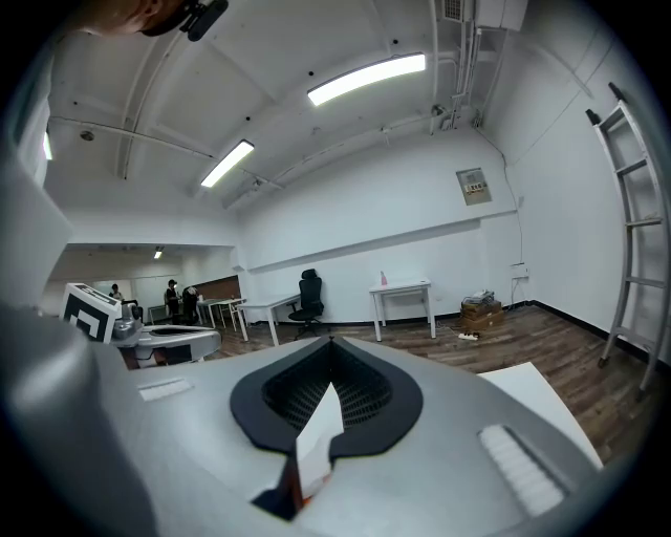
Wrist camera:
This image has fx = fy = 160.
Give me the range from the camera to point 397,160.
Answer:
200.7 cm
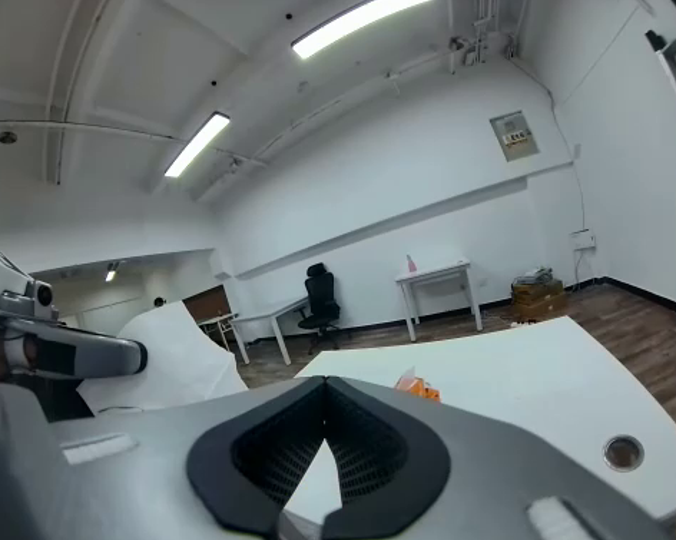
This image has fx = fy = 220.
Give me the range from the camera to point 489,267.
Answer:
212.7 cm
